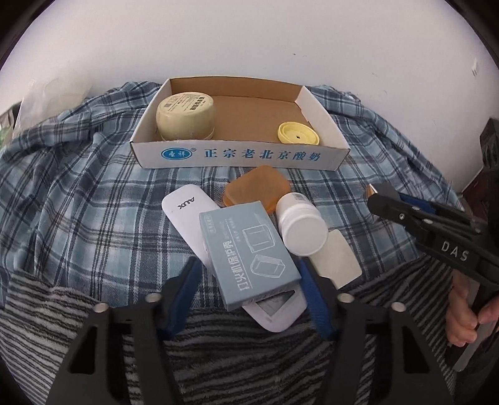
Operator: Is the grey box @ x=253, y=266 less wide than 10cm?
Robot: Yes.
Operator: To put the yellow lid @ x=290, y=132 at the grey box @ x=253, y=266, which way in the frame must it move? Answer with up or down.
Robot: Down.
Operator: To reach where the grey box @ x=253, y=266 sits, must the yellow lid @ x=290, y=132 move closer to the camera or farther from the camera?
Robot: Closer.
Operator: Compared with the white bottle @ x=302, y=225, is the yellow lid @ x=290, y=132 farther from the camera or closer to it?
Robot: Farther.
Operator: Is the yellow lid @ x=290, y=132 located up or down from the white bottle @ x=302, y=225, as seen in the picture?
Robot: Up.
